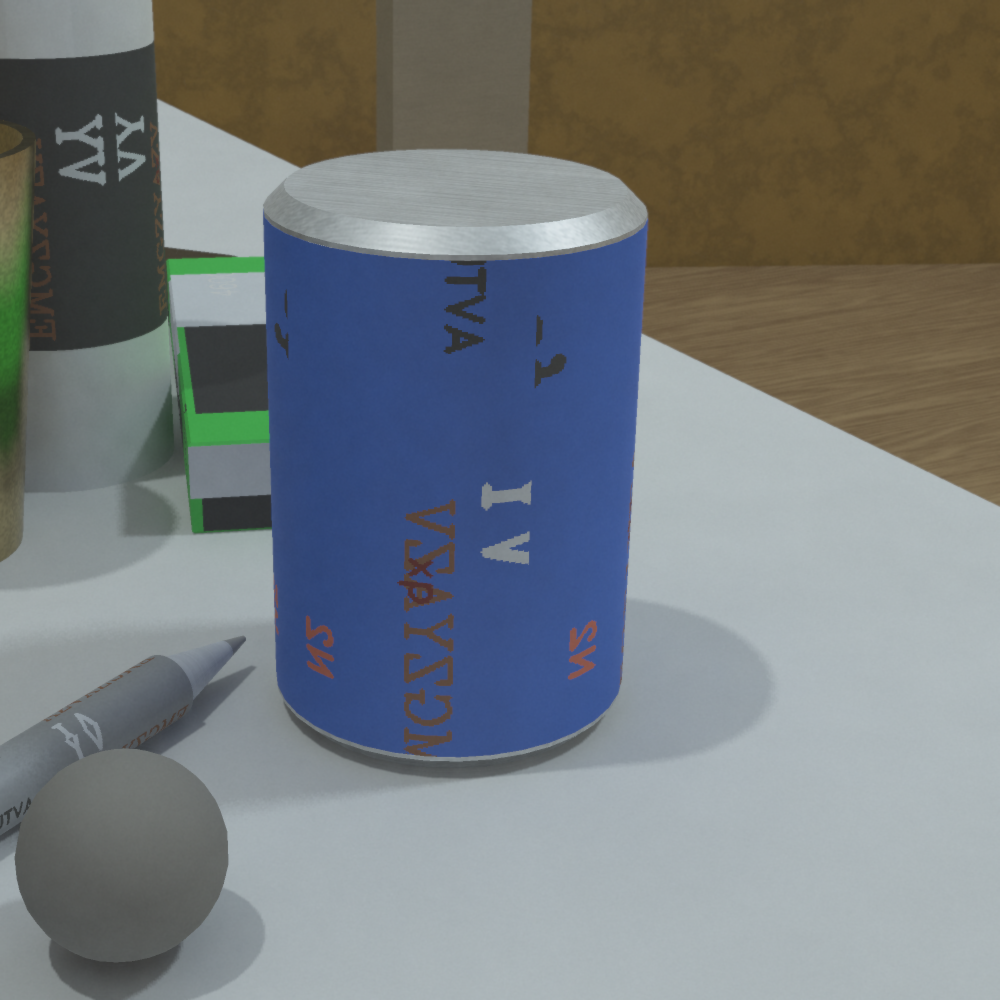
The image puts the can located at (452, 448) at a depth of 0.324 m.
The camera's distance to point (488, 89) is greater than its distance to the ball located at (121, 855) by 2.551 m.
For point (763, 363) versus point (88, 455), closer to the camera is point (88, 455).
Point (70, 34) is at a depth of 0.437 m.
